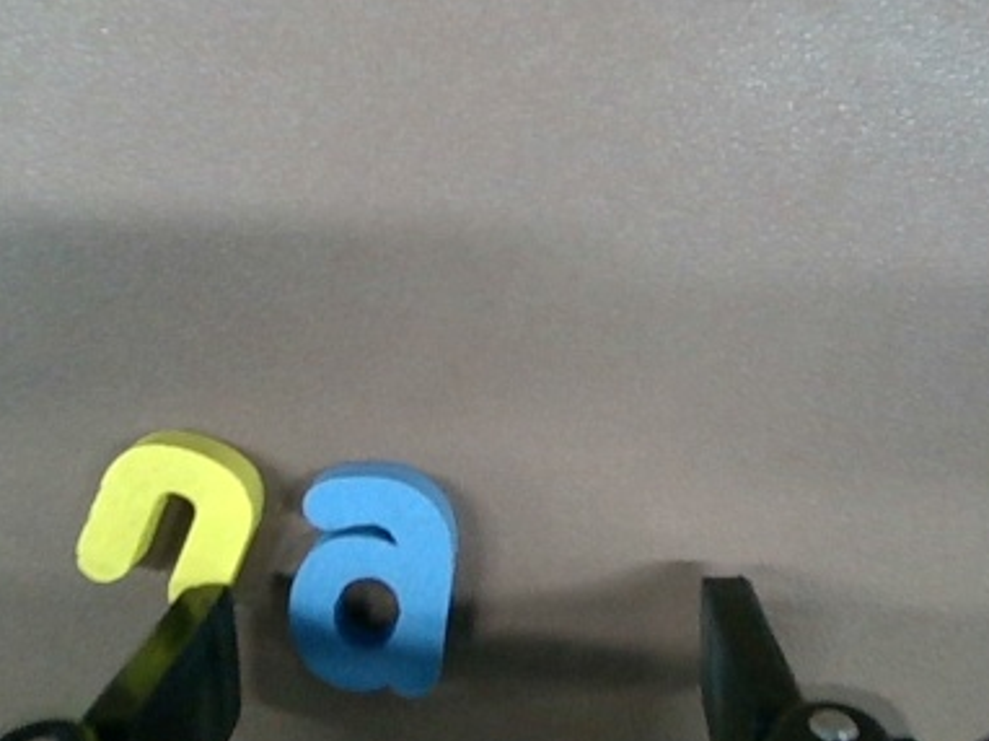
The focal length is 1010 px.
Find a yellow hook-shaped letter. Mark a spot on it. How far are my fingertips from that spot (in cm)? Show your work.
Where the fingertips would meet: at (470, 610), depth ≈ 16.4 cm
Yellow hook-shaped letter: at (195, 467), depth ≈ 14.7 cm
Forward = object depth - fingertip depth = 14.7 - 16.4 = -1.7 cm
Right of the fingertips ≈ -3.9 cm
Down from the fingertips ≈ -2.7 cm
Distance = √(forward² + right² + down²) = √((-1.7)² + (-3.9)² + (-2.7)²) = 5.0 cm
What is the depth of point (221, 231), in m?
0.154
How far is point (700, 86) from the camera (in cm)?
15.3
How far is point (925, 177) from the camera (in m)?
0.154
